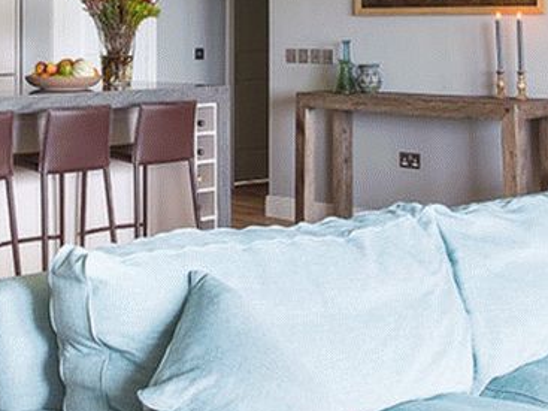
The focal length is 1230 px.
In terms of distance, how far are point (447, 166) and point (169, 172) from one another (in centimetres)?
178

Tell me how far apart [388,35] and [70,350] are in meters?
5.42

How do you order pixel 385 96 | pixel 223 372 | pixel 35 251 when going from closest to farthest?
pixel 223 372 < pixel 35 251 < pixel 385 96

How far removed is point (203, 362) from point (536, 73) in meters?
4.95

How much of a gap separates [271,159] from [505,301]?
5248mm

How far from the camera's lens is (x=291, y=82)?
26.4 feet

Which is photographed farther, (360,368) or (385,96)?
(385,96)

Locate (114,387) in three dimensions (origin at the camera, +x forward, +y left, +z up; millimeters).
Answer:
(2235, 291, -331)

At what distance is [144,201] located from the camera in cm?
600

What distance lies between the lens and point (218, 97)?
6250 mm

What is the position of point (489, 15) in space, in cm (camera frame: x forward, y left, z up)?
(691, -120, 106)

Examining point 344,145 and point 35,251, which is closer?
point 35,251

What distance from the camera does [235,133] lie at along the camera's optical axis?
9.67 m

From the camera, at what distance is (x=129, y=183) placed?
6.16 m

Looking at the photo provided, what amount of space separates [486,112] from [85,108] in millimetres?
2278

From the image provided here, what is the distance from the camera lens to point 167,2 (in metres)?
8.95

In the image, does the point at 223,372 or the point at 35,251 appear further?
the point at 35,251

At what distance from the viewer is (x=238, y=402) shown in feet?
6.86

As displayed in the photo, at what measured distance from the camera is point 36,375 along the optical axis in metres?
2.36

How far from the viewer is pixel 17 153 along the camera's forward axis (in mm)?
5789

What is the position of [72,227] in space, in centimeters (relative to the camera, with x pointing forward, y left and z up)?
(589, 98, -11)

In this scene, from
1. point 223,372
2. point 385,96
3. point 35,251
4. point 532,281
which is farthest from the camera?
point 385,96

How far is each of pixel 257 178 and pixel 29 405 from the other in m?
7.63
